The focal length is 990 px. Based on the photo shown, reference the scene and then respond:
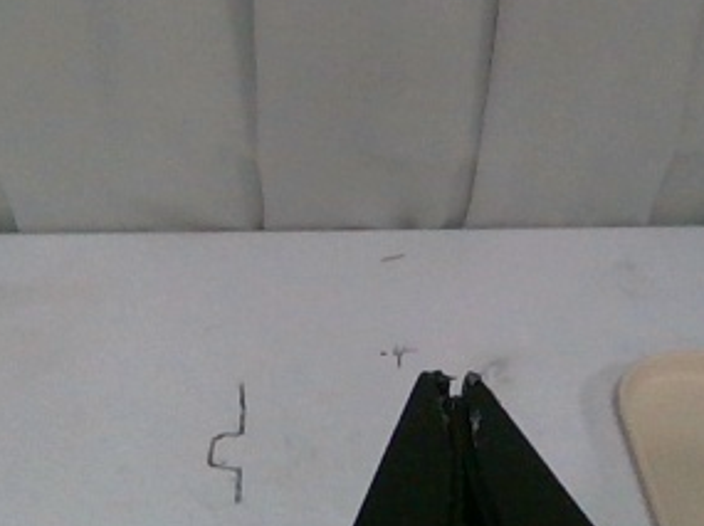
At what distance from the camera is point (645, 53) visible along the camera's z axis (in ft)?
1.620

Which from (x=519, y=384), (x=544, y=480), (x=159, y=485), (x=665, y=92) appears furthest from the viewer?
(x=665, y=92)

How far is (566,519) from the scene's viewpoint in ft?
0.260

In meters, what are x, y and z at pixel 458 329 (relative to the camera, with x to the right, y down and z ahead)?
(0.054, 0.033, 0.513)

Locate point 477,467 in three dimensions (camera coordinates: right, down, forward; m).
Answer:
(0.011, 0.017, 0.085)

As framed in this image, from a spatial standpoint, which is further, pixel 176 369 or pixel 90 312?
pixel 90 312

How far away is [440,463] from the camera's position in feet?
0.279

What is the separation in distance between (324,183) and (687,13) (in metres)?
0.210

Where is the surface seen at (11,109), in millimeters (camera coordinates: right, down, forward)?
(-177, -80, 504)

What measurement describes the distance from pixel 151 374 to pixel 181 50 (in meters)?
0.160

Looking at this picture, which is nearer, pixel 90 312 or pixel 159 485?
pixel 159 485

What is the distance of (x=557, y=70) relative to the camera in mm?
497

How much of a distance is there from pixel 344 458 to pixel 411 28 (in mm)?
206

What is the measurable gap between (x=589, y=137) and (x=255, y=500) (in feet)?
0.854

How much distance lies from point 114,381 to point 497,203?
23.4 centimetres

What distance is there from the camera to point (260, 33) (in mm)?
475

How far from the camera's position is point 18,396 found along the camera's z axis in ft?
1.551

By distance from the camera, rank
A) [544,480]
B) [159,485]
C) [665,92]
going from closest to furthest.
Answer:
1. [544,480]
2. [159,485]
3. [665,92]

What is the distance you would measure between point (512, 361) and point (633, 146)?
0.466 ft

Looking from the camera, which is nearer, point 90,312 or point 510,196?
point 90,312

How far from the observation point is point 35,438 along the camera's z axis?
0.451 metres

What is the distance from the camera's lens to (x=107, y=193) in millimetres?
554

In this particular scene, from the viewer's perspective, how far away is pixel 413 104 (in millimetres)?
510
